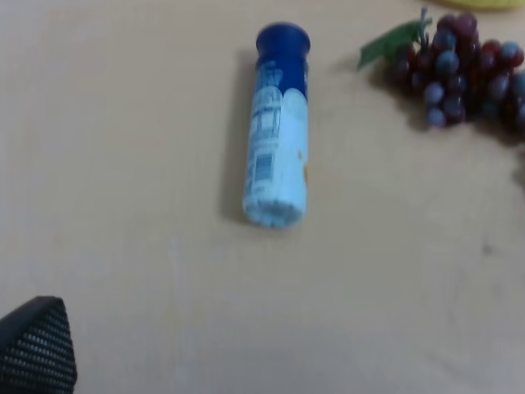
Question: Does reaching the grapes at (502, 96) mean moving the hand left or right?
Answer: right

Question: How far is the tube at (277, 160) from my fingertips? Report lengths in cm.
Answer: approximately 31.2 centimetres

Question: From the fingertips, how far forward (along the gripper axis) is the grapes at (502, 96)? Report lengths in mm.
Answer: approximately 352 millimetres

